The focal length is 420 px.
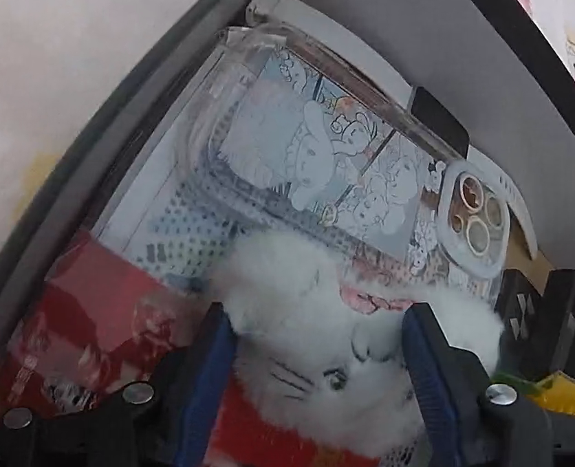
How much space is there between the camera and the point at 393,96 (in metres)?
0.17

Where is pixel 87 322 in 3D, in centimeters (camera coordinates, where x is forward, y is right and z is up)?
(10.5, -5.5, -2.5)

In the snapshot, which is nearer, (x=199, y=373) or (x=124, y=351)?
(x=199, y=373)

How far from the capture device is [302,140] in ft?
0.47

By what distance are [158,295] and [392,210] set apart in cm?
9.1

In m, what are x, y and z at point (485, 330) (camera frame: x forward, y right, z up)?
(0.141, 0.072, -0.037)

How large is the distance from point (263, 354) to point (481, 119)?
0.490 feet

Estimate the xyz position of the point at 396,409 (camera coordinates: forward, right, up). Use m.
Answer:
(0.132, 0.036, -0.060)

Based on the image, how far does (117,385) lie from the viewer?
0.352 ft

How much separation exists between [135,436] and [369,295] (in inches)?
3.31

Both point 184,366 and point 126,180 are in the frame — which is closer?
point 184,366

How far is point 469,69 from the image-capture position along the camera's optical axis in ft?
0.53

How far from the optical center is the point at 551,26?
0.33 metres

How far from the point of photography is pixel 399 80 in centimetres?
17.8

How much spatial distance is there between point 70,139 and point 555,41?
1.393 feet

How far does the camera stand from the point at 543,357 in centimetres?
20.0

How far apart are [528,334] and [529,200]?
79 millimetres

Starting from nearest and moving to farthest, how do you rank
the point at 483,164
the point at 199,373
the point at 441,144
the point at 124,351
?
the point at 199,373 < the point at 124,351 < the point at 441,144 < the point at 483,164

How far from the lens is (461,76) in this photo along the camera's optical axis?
0.17m

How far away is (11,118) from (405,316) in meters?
0.15

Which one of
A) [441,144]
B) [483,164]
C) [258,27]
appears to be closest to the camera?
[258,27]

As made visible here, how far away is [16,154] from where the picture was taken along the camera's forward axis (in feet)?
0.42

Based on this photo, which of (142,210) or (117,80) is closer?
(142,210)
